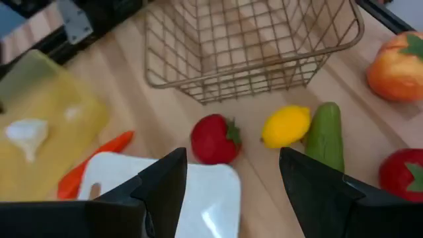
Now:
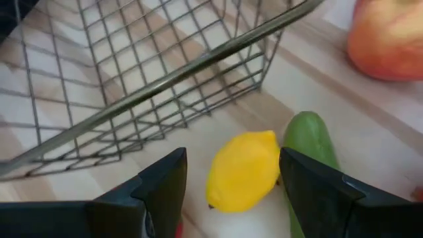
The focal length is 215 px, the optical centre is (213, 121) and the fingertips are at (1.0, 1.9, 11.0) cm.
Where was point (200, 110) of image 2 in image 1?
[264, 86]
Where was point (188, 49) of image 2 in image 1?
[265, 49]
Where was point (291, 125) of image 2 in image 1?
[320, 108]
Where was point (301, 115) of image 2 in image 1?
[327, 103]
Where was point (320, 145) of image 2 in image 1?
[334, 123]
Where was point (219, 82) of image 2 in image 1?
[280, 72]
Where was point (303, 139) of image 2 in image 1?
[324, 118]
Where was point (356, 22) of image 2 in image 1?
[376, 59]
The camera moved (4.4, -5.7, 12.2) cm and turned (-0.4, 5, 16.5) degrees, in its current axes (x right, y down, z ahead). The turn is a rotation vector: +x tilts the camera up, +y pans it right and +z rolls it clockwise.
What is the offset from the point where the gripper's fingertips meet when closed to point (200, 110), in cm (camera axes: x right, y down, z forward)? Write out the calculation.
In image 1: (264, 86)
Lens distortion: small
With the camera's turn undone = (264, 86) rotated by (0.4, -5, -16.5) degrees = (233, 75)
Shift in y = 75 - 110 = -35 px
Pixels from centre = 75 - 121 = -46 px
Depth = (focal length * move down - pixels from centre * move ahead) / shift = (215 * (-5.7) - (-46) * 12.2) / (-35) = (-1225.5 - (-561.2)) / (-35) = -664.3 / (-35) = 19.0 cm
Right of the camera = (x - centre x) * depth / focal length = (200 - 213) * 19.0 / 215 = -1.1 cm
Down from the camera = (y - centre y) * depth / focal length = (110 - 121) * 19.0 / 215 = -1.0 cm
From the fingertips = (right, down, depth) - fingertips = (-1.1, -1.0, 19.0) - (1.0, 1.9, 11.0) = (-2.1, -2.9, 8.0) cm
Would closing now pinch that exact spot? no
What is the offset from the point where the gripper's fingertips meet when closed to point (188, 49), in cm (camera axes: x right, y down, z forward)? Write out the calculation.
In image 1: (265, 49)
Lens distortion: small
With the camera's turn undone = (265, 49) rotated by (0.4, -5, -16.5) degrees = (223, 39)
Shift in x = 223 - 188 = 35 px
Pixels from centre = 223 - 213 = 10 px
Depth = (focal length * move right - pixels from centre * move ahead) / shift = (215 * 4.4 - 10 * 12.2) / 35 = (946 - 122) / 35 = 824 / 35 = 23.5 cm
Right of the camera = (x - centre x) * depth / focal length = (188 - 213) * 23.5 / 215 = -2.7 cm
Down from the camera = (y - centre y) * depth / focal length = (49 - 121) * 23.5 / 215 = -7.9 cm
From the fingertips = (right, down, depth) - fingertips = (-2.7, -7.9, 23.5) - (1.0, 1.9, 11.0) = (-3.7, -9.8, 12.5) cm
Would closing now pinch that exact spot? no
